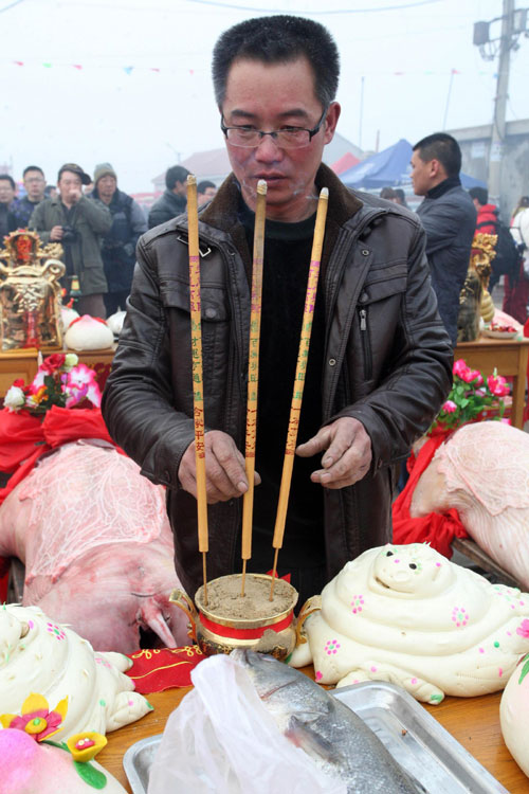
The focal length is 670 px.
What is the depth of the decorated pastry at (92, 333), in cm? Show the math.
Endpoints: (64, 337), (113, 337)
Actual size ~ 25.8 cm
Apparent size = 113 - 64 = 49 px
Distance = focal length * actual size / apparent size = 670 * 25.8 / 49 = 352.8 cm
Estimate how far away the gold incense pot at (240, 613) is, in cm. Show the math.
Endpoints: (169, 600), (295, 608)
Actual size ~ 18.8 cm
Apparent size = sqrt((295 - 169)**2 + (608 - 600)**2) = 126 px
Distance = focal length * actual size / apparent size = 670 * 18.8 / 126 = 100.0 cm
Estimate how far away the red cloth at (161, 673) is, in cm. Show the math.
Endpoints: (132, 664), (203, 658)
Actual size ~ 13.1 cm
Apparent size = sqrt((203 - 132)**2 + (664 - 658)**2) = 71 px
Distance = focal length * actual size / apparent size = 670 * 13.1 / 71 = 123.6 cm
